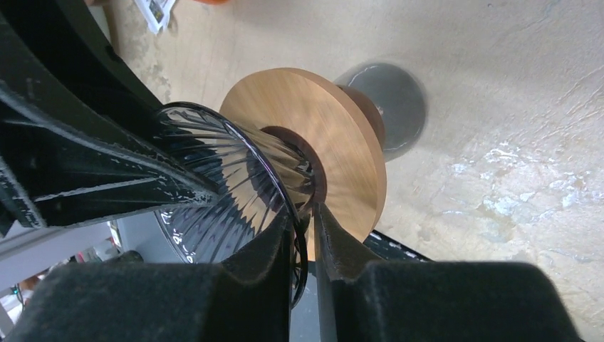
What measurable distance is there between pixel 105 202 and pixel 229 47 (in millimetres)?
265

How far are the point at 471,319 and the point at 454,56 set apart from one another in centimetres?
24.9

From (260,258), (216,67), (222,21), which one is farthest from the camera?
(216,67)

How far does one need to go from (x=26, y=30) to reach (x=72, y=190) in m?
0.07

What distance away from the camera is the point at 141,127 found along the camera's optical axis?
159 millimetres

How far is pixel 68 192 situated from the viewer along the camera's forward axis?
0.14 metres

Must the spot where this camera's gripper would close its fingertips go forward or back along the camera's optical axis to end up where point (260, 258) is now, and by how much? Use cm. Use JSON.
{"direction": "back", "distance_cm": 6.8}

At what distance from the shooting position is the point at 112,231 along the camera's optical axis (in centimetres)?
85.9

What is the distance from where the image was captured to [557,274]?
25.1 cm

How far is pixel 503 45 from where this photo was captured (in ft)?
0.70

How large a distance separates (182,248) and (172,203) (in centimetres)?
3.8

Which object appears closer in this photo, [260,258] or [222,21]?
[260,258]

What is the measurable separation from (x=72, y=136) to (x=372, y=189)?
125mm

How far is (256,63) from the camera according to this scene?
13.75 inches

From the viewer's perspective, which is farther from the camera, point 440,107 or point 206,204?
point 440,107

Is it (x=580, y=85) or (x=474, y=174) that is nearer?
(x=580, y=85)

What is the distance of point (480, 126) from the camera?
243 mm

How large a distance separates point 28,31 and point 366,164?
151 mm

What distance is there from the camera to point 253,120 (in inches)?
6.96

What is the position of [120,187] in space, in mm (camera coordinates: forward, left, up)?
(148, 90, -6)

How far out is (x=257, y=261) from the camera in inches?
3.06

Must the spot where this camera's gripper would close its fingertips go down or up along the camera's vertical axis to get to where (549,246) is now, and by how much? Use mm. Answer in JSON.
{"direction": "down", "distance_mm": 41}

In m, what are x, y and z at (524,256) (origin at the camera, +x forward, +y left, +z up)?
(0.260, -0.185, -0.068)

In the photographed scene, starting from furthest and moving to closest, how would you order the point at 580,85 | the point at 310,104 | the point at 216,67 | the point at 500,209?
the point at 216,67, the point at 500,209, the point at 580,85, the point at 310,104

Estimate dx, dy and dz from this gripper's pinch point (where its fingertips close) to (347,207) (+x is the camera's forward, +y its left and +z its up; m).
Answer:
(0.009, -0.022, -0.001)

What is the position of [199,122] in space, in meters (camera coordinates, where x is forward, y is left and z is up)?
(0.157, 0.055, 0.027)

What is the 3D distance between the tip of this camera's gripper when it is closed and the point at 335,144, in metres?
0.04
